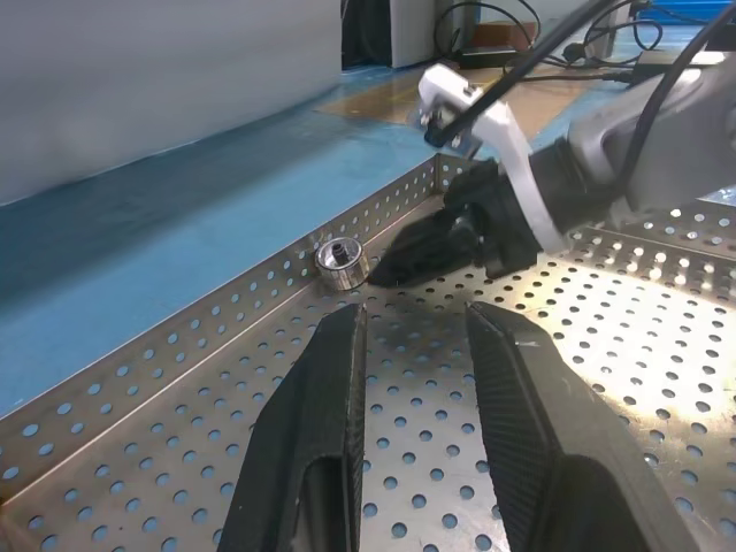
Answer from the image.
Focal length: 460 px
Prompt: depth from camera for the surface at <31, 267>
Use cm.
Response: 35.8cm

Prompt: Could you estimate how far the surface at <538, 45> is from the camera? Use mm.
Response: 185mm

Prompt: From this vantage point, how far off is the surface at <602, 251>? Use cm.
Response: 32.0cm

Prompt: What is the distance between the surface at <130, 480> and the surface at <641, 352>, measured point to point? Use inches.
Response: 10.3in

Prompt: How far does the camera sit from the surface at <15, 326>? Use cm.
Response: 29.7cm

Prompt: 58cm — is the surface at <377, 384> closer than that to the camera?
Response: Yes

